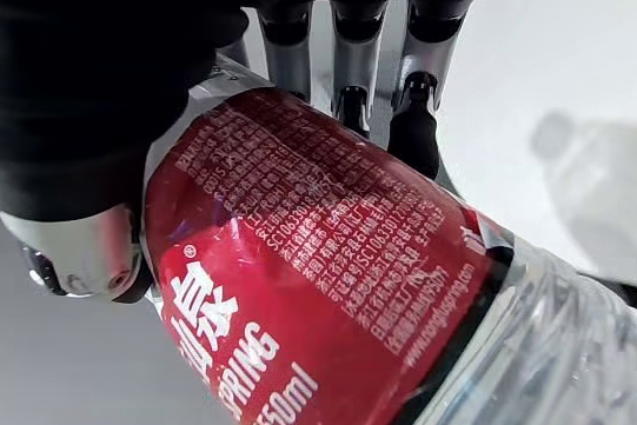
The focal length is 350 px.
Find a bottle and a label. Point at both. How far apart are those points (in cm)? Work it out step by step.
Bottle: at (347, 305), depth ≈ 7.1 cm
Label: at (319, 270), depth ≈ 7.3 cm
Offset across the image ≈ 0.9 cm
Depth offset = 7.3 - 7.1 = 0.2 cm
Total distance = √(offset across the image² + depth offset²) = √(0.9² + 0.2²) = 0.9 cm
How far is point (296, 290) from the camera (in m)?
0.072
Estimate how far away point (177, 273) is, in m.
0.078
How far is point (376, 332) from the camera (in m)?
0.069
